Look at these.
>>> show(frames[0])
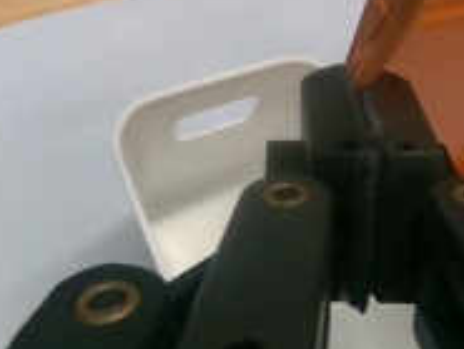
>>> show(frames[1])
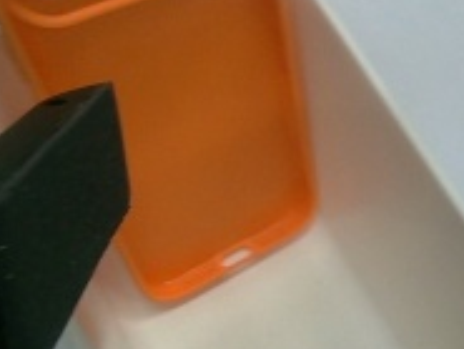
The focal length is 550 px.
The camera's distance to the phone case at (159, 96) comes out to 168 millimeters.
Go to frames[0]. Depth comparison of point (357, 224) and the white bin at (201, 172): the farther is the white bin at (201, 172).
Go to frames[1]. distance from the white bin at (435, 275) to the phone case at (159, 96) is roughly 98 millimeters
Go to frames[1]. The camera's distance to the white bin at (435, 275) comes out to 156 millimeters.
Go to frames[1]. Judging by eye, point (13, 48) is 139 millimeters from the camera.
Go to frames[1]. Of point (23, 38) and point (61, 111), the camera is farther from point (23, 38).
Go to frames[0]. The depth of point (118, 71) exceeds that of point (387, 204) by 242 millimeters.
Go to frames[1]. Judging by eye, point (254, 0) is 163 millimeters from the camera.
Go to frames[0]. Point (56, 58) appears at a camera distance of 327 millimeters.
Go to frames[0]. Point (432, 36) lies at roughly 116 millimeters from the camera.
